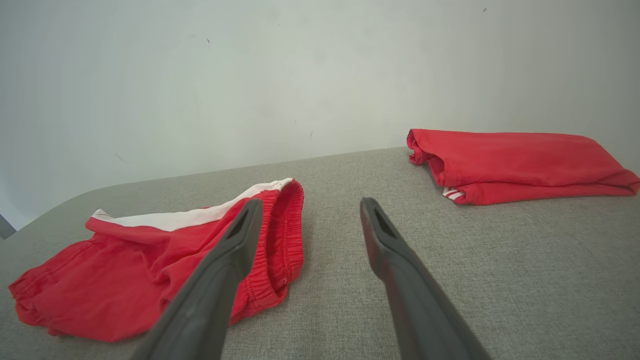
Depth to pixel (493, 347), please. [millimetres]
143 millimetres.

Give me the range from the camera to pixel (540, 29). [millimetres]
432 millimetres.

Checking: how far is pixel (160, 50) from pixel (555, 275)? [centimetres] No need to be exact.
71 centimetres.

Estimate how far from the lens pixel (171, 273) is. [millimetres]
198 millimetres.

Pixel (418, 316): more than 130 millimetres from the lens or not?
No.

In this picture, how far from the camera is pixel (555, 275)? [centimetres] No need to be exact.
17 centimetres.

